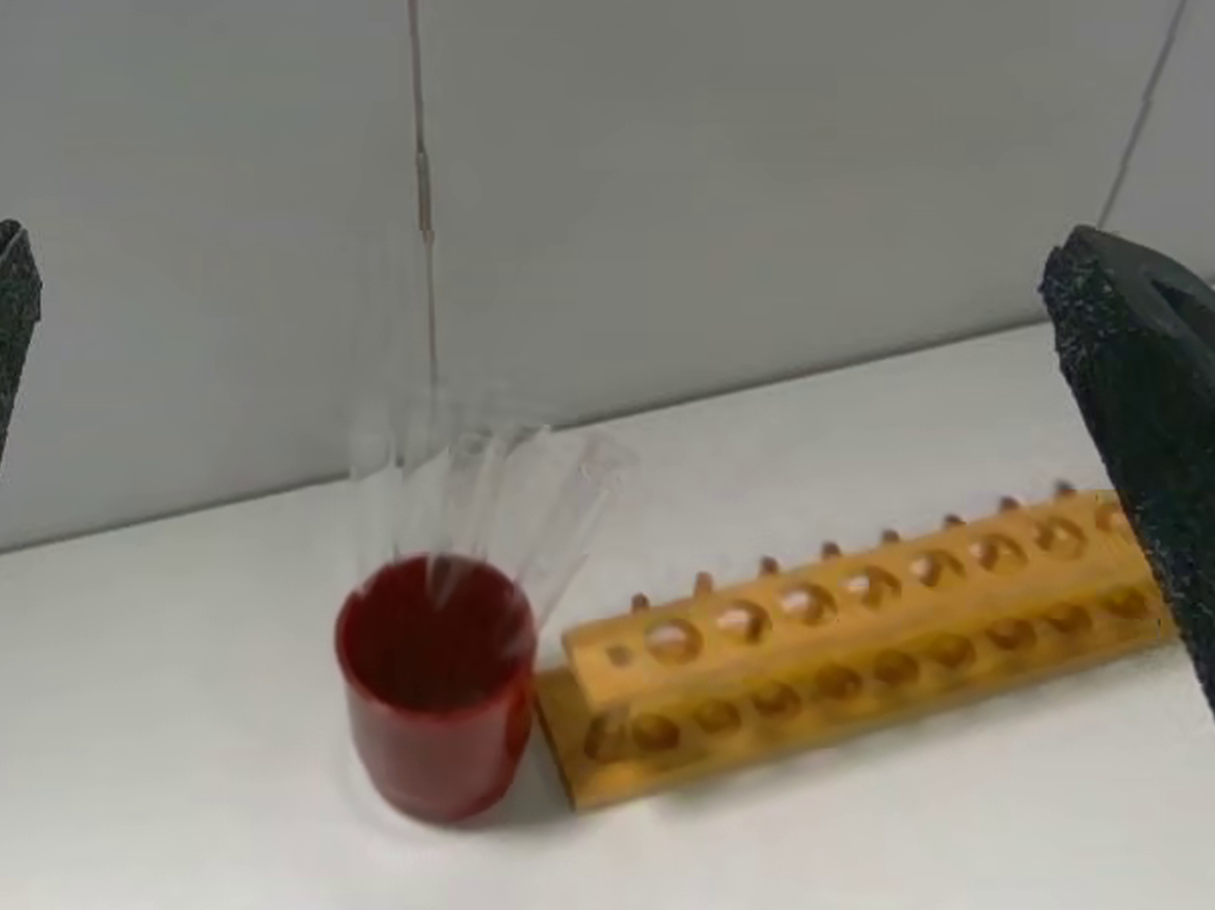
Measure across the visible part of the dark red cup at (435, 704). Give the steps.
Physical size ≈ 11.0 cm
Opposite edges: (435, 557), (435, 822)
Apparent size = 822 − 557 = 265 px
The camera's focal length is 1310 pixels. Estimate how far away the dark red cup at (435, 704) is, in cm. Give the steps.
Distance = focal length × physical size / apparent size = 1310 × 11.0 / 265 = 54.4 cm
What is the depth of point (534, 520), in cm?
67.9
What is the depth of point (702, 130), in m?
0.623
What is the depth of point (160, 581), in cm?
66.4
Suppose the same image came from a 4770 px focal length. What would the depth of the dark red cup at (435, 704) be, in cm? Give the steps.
Distance = focal length × physical size / apparent size = 4770 × 11.0 / 265 = 198.0 cm
